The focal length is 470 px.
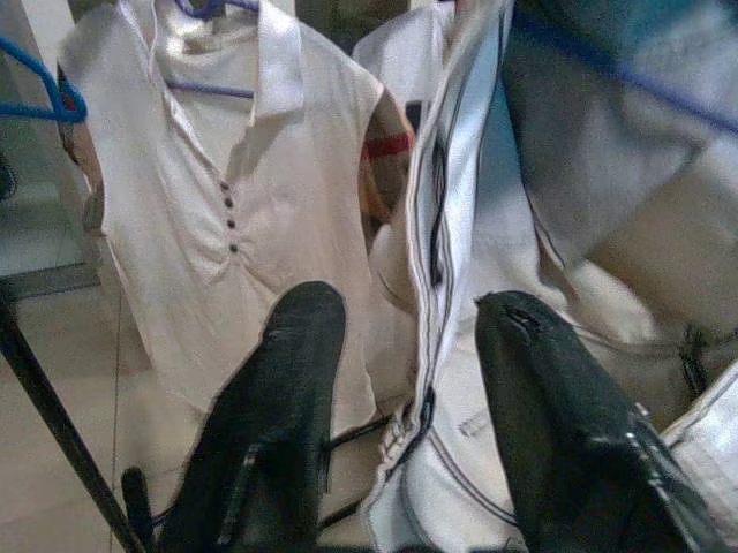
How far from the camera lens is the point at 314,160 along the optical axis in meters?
0.46

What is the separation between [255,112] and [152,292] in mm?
300

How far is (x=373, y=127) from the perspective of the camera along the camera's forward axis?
418mm

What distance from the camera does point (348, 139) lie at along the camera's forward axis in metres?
0.43

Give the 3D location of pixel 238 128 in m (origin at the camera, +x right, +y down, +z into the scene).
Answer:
(-0.133, -0.155, 0.461)

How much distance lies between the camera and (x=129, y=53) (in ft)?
1.43

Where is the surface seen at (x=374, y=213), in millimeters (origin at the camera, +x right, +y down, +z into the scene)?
(3, -69, 463)

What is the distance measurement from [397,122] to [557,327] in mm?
360

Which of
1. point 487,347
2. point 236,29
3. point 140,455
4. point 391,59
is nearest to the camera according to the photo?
point 487,347

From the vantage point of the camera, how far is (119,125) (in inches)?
18.49

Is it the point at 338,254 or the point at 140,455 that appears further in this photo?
the point at 140,455

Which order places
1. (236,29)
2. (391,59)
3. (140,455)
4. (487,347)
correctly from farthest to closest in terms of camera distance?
(140,455), (391,59), (236,29), (487,347)

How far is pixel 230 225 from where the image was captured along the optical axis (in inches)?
20.81

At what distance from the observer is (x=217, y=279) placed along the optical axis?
0.58 m

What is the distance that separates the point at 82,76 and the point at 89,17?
2.13 inches

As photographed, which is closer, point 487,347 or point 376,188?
point 487,347

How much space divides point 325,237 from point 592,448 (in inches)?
18.09

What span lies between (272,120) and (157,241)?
8.63 inches

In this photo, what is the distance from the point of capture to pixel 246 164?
47.5 centimetres

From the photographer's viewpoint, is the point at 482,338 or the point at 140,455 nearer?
the point at 482,338

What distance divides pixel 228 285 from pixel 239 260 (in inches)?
1.67

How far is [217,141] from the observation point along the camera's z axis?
1.554 ft

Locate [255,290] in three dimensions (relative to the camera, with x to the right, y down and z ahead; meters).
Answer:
(-0.144, 0.009, 0.579)
